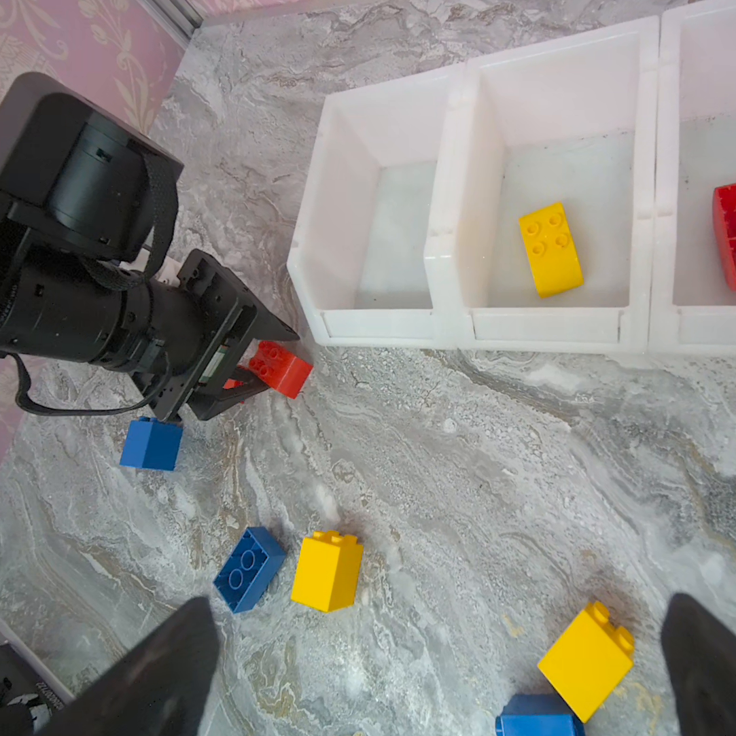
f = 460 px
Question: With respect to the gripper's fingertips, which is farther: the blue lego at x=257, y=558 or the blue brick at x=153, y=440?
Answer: blue brick

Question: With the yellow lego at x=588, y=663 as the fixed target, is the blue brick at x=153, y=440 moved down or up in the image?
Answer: down

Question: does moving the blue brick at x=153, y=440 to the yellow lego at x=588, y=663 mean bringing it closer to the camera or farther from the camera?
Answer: closer

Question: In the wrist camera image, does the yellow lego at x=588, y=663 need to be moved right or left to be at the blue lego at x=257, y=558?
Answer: left

